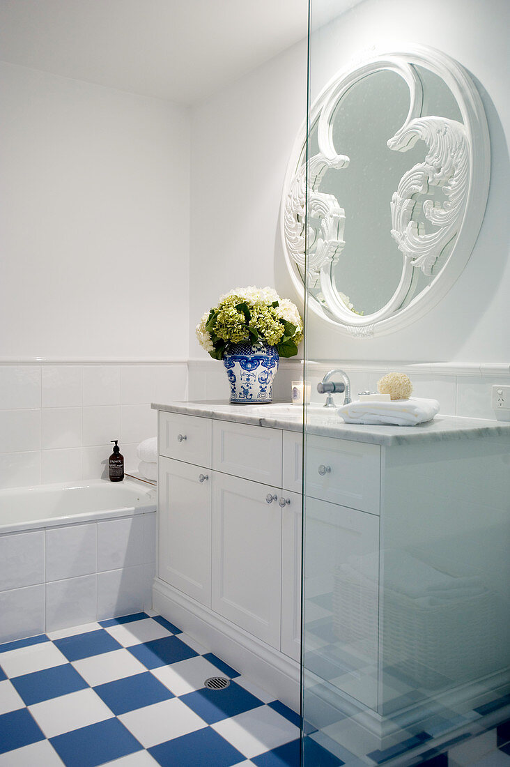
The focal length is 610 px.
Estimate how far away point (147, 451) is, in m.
2.896
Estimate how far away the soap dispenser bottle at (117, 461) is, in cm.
306.8
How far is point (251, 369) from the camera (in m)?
2.457
